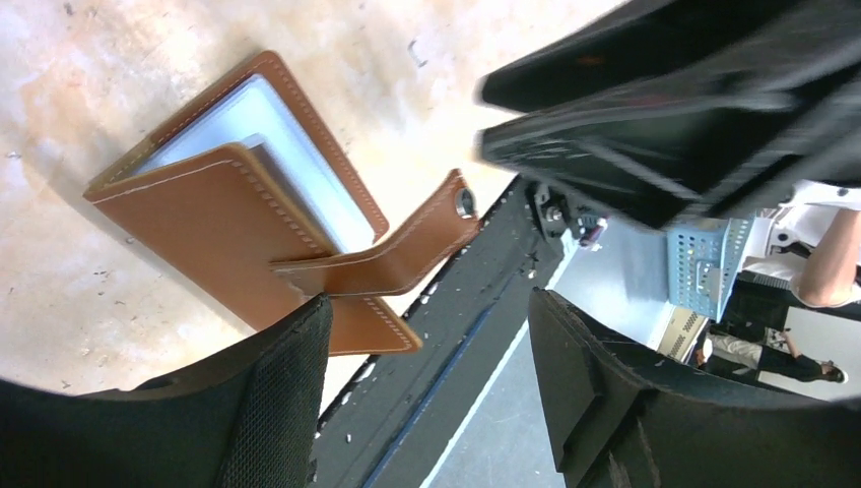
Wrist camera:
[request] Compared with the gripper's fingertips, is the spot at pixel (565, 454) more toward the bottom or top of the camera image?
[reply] Bottom.
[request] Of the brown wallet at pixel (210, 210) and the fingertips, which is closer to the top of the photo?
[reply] The brown wallet at pixel (210, 210).
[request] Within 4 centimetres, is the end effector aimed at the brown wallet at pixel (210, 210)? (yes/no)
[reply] No.
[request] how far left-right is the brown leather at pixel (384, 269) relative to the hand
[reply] Left by 0.015 metres.
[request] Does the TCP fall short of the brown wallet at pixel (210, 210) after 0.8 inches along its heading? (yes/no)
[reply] No.
